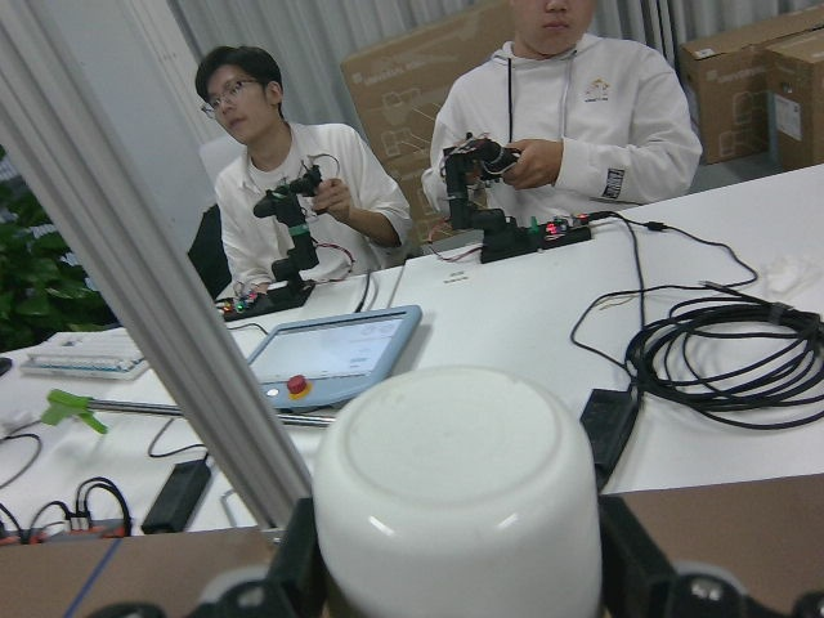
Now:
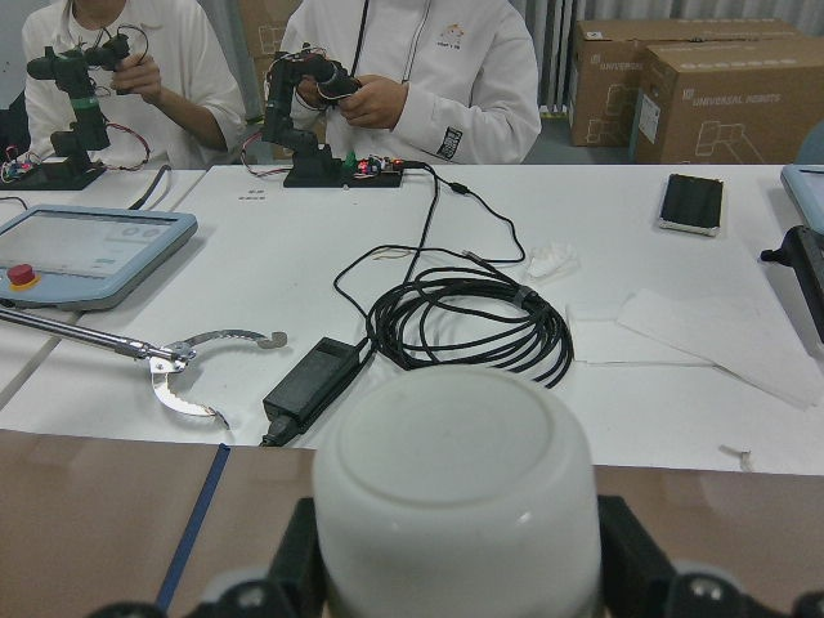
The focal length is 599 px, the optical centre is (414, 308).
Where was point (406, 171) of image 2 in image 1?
[593, 223]
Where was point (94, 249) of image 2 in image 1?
[344, 351]
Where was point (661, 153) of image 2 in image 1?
[811, 148]
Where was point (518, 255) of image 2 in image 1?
[748, 276]
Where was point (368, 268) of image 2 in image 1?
[599, 318]
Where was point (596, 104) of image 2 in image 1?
[723, 118]
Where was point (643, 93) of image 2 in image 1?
[773, 93]
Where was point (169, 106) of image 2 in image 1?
[353, 217]
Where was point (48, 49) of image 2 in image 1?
[268, 192]
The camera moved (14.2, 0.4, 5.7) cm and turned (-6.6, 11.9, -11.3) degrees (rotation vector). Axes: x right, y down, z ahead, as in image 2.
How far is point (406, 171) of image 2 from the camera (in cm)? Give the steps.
In image 1: (593, 223)
Lens distortion: small
Without the rotation = (593, 223) rotated by (6.6, -11.9, 11.3) degrees = (486, 181)
Shift in x = 486 - 406 = 80 px
Pixels from centre = 486 - 414 = 72 px
Depth = (focal length * move right - pixels from centre * move ahead) / shift = (599 * 14.2 - 72 * 5.7) / 80 = (8505.8 - 410.4) / 80 = 8095.4 / 80 = 101.2 cm
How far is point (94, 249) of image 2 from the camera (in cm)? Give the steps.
In image 1: (344, 351)
Lens distortion: small
Without the rotation = (344, 351) rotated by (6.6, -11.9, 11.3) degrees = (213, 255)
Shift in x = 213 - 94 = 119 px
Pixels from centre = 213 - 414 = -201 px
Depth = (focal length * move right - pixels from centre * move ahead) / shift = (599 * 14.2 - (-201) * 5.7) / 119 = (8505.8 - (-1145.7)) / 119 = 9651.5 / 119 = 81.1 cm
